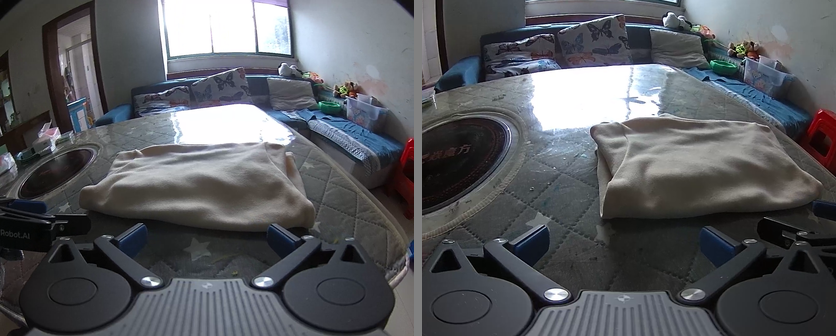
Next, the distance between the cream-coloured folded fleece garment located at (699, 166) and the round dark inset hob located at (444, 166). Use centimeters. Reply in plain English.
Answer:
As the crow flies, the cream-coloured folded fleece garment located at (699, 166) to the round dark inset hob located at (444, 166) is 33 centimetres.
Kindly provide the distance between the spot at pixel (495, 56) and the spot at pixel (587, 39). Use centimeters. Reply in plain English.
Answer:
A straight line from the spot at pixel (495, 56) to the spot at pixel (587, 39) would be 78 centimetres long.
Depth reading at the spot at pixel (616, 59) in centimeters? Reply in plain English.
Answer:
The distance between the camera and the spot at pixel (616, 59) comes out to 190 centimetres.
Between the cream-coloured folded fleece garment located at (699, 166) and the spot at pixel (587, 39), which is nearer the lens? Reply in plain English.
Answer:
The nearer to the camera, of the spot at pixel (587, 39) and the cream-coloured folded fleece garment located at (699, 166), is the cream-coloured folded fleece garment located at (699, 166).
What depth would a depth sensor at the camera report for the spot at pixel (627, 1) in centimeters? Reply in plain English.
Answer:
The spot at pixel (627, 1) sits 235 centimetres from the camera.
